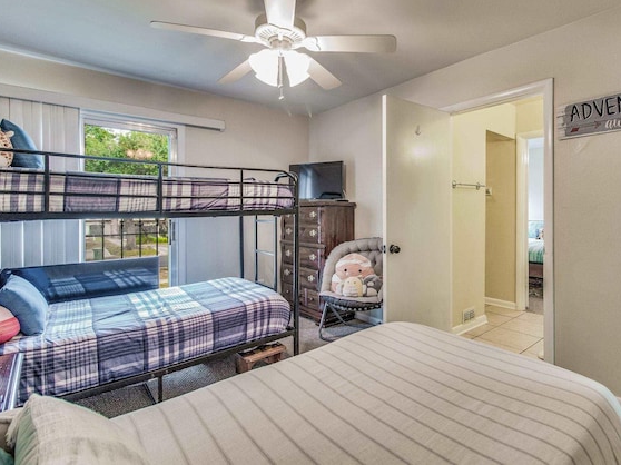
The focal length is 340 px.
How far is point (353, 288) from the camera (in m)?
3.100
